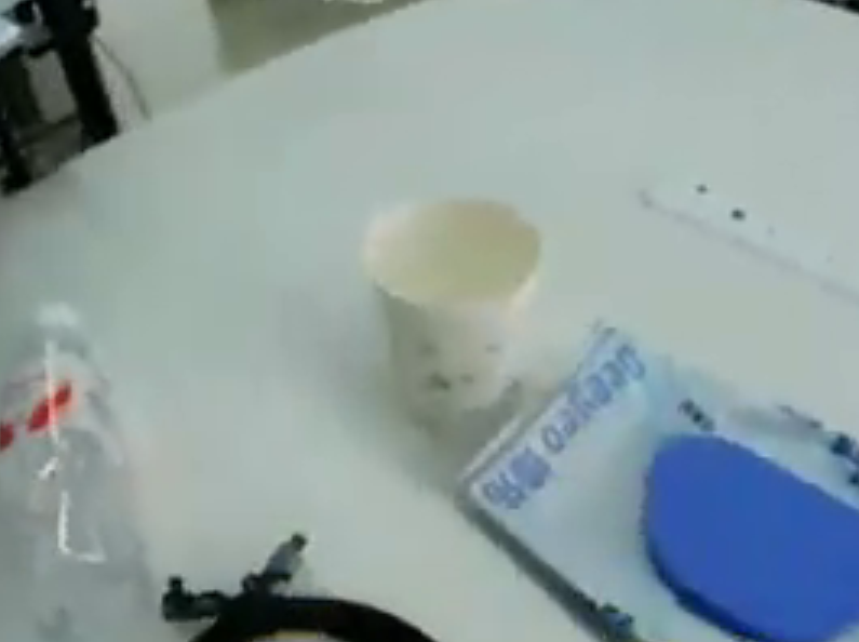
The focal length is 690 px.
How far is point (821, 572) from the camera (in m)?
0.21
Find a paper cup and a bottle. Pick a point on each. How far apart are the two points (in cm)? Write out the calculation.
Paper cup: pixel (455, 264), depth ≈ 27.2 cm
Bottle: pixel (66, 468), depth ≈ 23.2 cm
Offset across the image ≈ 17.0 cm
Depth offset = 27.2 - 23.2 = 4.0 cm
Straight-line distance = √(offset across the image² + depth offset²) = √(17.0² + 4.0²) = 17.5 cm
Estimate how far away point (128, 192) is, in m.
0.49
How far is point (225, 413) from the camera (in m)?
0.31
